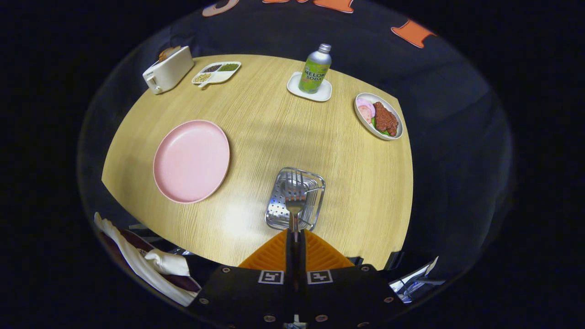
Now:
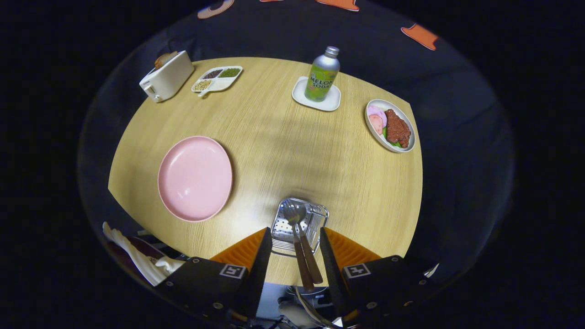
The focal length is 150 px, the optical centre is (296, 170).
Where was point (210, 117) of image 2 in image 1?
[209, 105]
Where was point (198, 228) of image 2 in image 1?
[191, 211]
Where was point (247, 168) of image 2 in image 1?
[243, 150]
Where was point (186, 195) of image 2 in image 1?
[182, 177]
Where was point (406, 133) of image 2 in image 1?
[393, 123]
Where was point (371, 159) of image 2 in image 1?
[362, 145]
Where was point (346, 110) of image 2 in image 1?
[337, 101]
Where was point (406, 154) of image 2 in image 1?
[395, 141]
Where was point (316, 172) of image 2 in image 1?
[309, 155]
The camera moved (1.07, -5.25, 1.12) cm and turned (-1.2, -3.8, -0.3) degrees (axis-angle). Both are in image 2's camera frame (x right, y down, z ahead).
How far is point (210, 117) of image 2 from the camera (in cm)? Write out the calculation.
In image 1: (209, 105)
Lens distortion: too large to triangulate
Estimated depth ≈ 32.3 cm
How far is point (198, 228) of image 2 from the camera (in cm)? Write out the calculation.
In image 1: (191, 211)
Lens distortion: too large to triangulate
Estimated depth ≈ 24.9 cm
